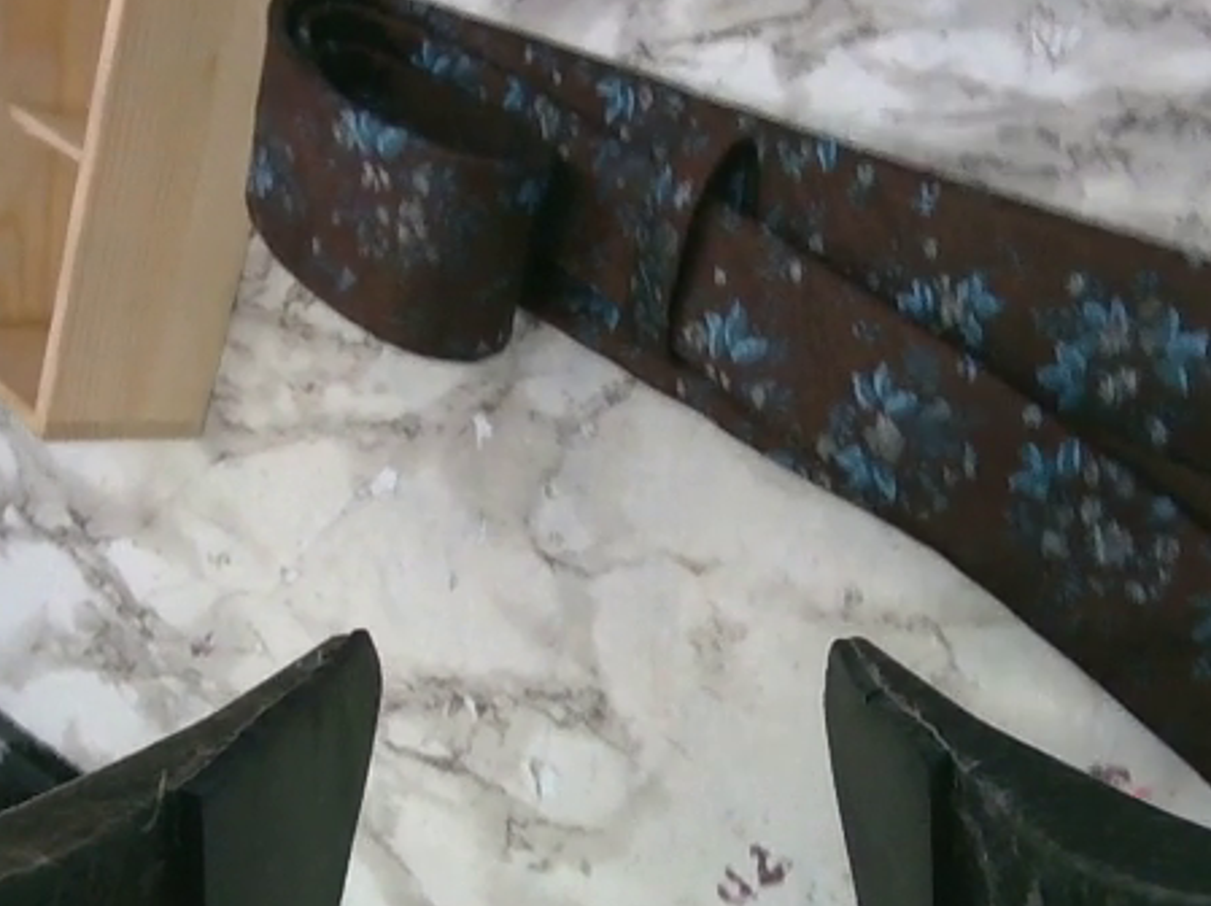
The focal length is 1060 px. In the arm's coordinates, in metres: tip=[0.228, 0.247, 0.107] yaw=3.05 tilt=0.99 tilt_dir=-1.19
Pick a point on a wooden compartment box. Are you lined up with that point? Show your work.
Wooden compartment box: at (20, 52)
Spot straight below the gripper: (868, 602)
Gap right in the image: about -0.254 m
Gap up in the image: about 0.165 m
Image right, in the arm's axes = (cos(yaw), sin(yaw)) = (cos(3.05), sin(3.05)) = (-0.996, 0.091)
Image up, in the arm's axes = (-sin(yaw), cos(yaw)) = (-0.091, -0.996)
Move = gap right * image right + gap up * image up = -0.254 * (-0.996, 0.091) + 0.165 * (-0.091, -0.996) = (0.238, -0.187) m
New position = tip + move = (0.228, 0.247) + (0.238, -0.187) = (0.466, 0.060) m
Length of the move = sqrt(0.238^2 + (-0.187)^2) = 0.303 m
Lined up (within 0.02 m)? 0.303 >= 0.02, so no
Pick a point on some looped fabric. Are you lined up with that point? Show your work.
Looped fabric: at (1201, 465)
Spot straight below the gripper: (868, 602)
Gap right in the image: about 0.065 m
Gap up in the image: about 0.027 m
Image right, in the arm's axes = (cos(yaw), sin(yaw)) = (cos(3.05), sin(3.05)) = (-0.996, 0.091)
Image up, in the arm's axes = (-sin(yaw), cos(yaw)) = (-0.091, -0.996)
Move = gap right * image right + gap up * image up = 0.065 * (-0.996, 0.091) + 0.027 * (-0.091, -0.996) = (-0.067, -0.021) m
New position = tip + move = (0.228, 0.247) + (-0.067, -0.021) = (0.161, 0.226) m
Length of the move = sqrt((-0.067)^2 + (-0.021)^2) = 0.070 m
Lined up (within 0.02 m)? 0.070 >= 0.02, so no
